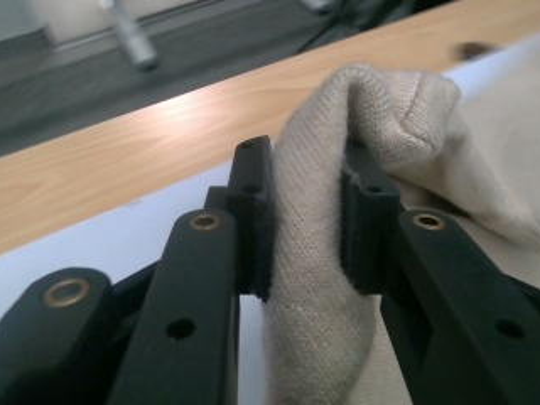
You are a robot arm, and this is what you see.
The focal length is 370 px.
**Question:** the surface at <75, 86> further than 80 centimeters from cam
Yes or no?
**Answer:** Yes.

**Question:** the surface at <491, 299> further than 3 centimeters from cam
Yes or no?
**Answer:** Yes.

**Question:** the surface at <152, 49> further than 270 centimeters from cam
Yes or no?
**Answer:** No.

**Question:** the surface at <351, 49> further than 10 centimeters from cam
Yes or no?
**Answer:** Yes.

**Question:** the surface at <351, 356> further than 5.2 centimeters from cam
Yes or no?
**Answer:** Yes.

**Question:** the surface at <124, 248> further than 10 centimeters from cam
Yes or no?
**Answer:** Yes.

